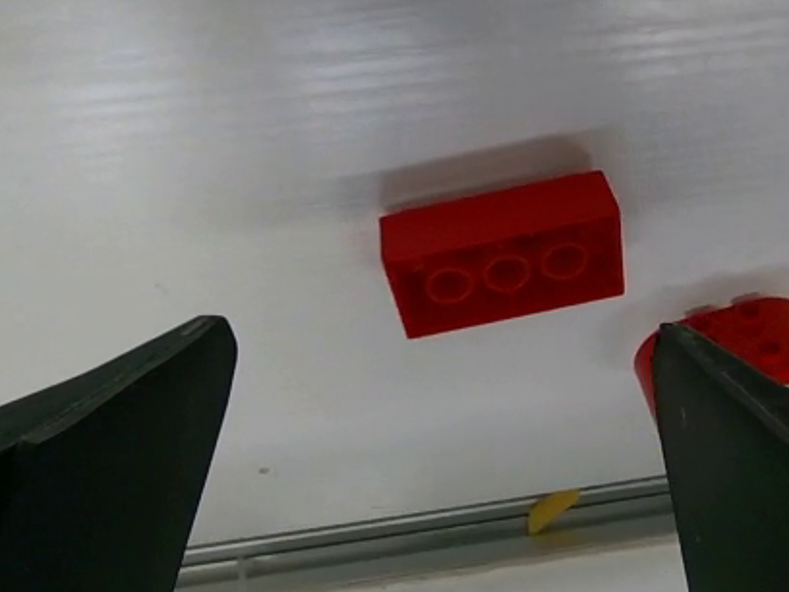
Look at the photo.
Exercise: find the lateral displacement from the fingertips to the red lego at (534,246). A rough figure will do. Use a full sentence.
The side offset from the fingertips to the red lego at (534,246) works out to 1 inch right.

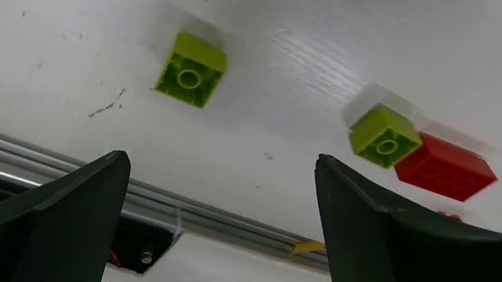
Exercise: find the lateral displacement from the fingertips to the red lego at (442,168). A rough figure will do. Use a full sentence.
The side offset from the fingertips to the red lego at (442,168) works out to 6 inches right.

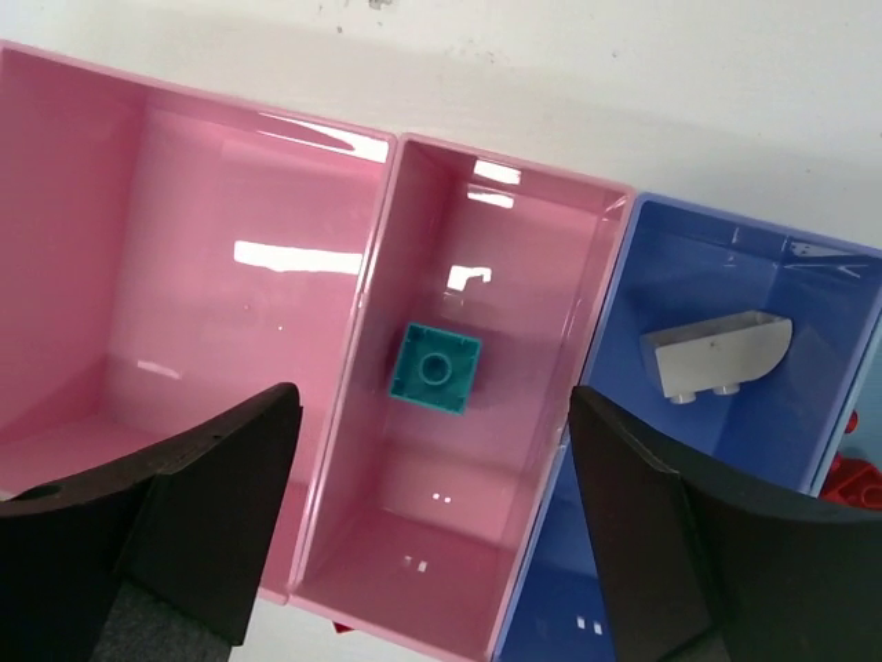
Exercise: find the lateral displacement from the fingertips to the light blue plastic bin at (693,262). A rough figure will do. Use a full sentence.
The side offset from the fingertips to the light blue plastic bin at (693,262) works out to 4 inches right.

